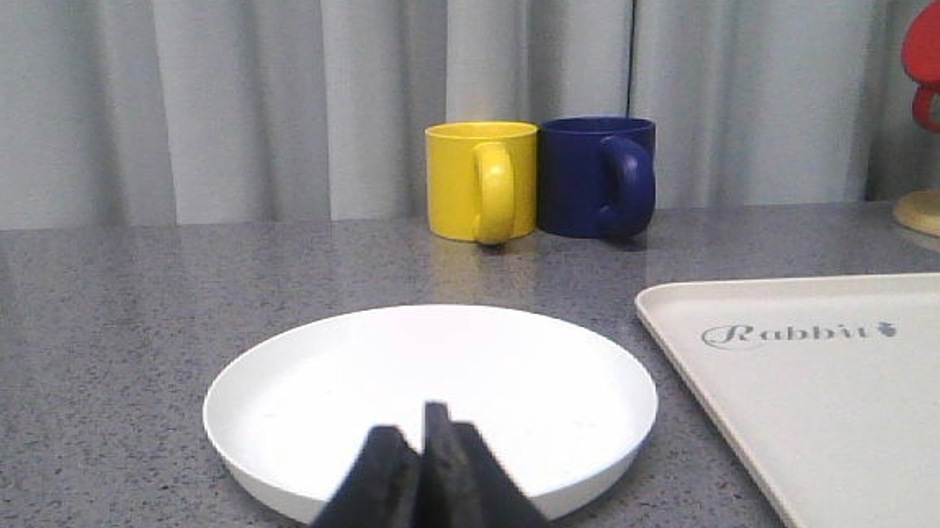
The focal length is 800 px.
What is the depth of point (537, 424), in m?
0.342
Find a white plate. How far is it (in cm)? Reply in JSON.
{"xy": [434, 388], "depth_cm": 38.0}
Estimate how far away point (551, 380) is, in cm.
37.9
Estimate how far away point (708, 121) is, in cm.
67.4
